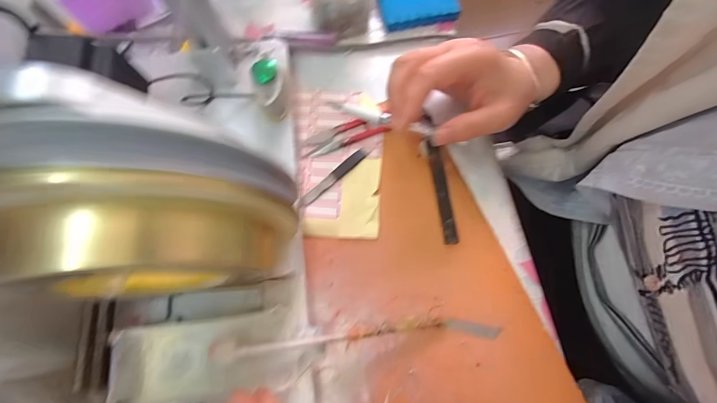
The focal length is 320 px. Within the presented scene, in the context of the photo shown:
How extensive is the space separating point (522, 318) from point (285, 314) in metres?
0.18

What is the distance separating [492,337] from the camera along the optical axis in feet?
0.82

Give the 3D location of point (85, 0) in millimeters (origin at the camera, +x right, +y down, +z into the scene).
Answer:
(-271, -200, 319)

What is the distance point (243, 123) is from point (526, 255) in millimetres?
281

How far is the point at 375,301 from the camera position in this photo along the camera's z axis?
26.1 centimetres

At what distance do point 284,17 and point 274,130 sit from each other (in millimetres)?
144

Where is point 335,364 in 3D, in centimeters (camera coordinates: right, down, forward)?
(-1.7, 12.6, 24.6)

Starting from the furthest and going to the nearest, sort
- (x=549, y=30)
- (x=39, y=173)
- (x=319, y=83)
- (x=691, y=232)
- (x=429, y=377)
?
(x=319, y=83) > (x=549, y=30) > (x=429, y=377) > (x=691, y=232) > (x=39, y=173)

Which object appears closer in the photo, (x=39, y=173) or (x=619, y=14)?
(x=39, y=173)

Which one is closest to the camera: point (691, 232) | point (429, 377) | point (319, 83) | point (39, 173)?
point (39, 173)

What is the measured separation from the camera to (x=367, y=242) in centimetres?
27.6

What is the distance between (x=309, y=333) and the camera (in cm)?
23.3

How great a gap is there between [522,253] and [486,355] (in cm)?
8.8

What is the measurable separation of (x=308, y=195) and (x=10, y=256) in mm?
203

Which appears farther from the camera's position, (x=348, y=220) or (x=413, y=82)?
(x=348, y=220)

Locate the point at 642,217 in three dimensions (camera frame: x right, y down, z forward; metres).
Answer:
(0.183, 0.011, 0.207)

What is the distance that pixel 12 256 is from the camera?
0.10 m

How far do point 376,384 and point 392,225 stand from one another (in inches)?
4.88

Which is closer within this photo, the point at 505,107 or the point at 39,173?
the point at 39,173

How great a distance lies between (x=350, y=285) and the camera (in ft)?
0.88

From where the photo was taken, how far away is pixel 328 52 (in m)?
0.34

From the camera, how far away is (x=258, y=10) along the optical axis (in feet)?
1.21

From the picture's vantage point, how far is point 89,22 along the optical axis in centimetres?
33.0
